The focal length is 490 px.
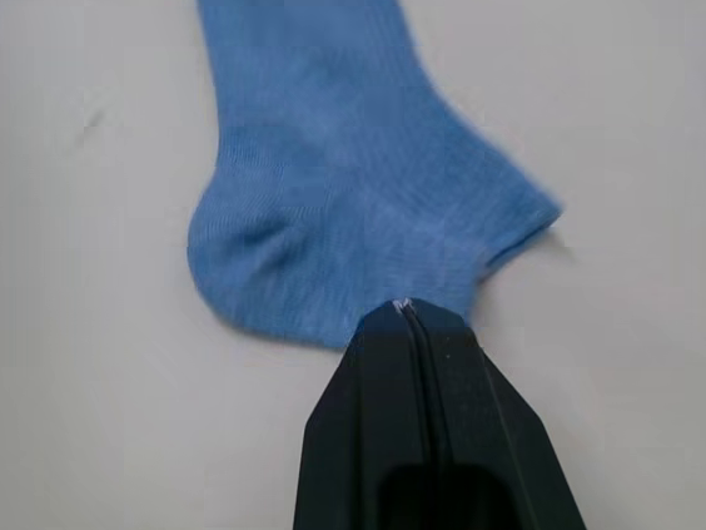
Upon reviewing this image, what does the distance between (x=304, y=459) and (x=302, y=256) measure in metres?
0.069

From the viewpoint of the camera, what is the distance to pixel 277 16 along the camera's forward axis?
175 millimetres

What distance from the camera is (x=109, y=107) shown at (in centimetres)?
16.5

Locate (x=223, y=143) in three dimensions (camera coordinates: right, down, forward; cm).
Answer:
(-3.9, -3.6, 14.8)

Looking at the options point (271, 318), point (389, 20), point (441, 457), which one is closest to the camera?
point (441, 457)

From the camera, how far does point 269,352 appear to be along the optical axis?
0.118 metres

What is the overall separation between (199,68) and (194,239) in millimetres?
82

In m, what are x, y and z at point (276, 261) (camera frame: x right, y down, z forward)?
(-0.019, -0.001, 0.123)

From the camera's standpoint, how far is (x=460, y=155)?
5.56 inches

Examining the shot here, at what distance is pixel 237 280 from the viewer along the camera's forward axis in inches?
4.77

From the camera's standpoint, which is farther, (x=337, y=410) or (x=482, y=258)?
(x=482, y=258)

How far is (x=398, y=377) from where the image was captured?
0.066 metres

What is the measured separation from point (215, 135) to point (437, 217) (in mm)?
76

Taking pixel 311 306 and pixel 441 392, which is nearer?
pixel 441 392

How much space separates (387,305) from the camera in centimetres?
9.2

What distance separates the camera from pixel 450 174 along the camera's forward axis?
138mm

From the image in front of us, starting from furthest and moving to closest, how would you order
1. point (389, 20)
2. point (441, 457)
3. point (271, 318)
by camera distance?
point (389, 20) → point (271, 318) → point (441, 457)

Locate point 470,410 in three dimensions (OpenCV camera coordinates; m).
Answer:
(0.015, 0.019, 0.062)

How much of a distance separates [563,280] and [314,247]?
0.066 metres

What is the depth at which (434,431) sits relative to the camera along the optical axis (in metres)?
0.061

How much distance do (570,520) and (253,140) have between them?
0.414 ft

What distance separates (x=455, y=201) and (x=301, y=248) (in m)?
0.044

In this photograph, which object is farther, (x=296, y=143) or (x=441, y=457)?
(x=296, y=143)
